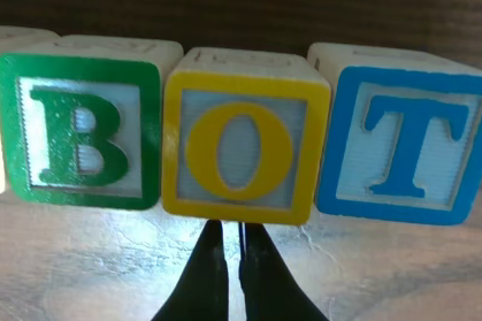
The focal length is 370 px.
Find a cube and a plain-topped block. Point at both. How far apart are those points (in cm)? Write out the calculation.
Cube: at (418, 104), depth ≈ 6.5 cm
Plain-topped block: at (81, 83), depth ≈ 6.5 cm
Difference in the image plane ≈ 5.9 cm
Depth difference = 6.5 − 6.5 = 0.0 cm
Distance = √(difference in the image plane² + depth difference²) = √(5.9² + 0.0²) = 5.9 cm
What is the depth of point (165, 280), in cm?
11.7
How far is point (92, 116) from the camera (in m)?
0.067
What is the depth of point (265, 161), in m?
0.068
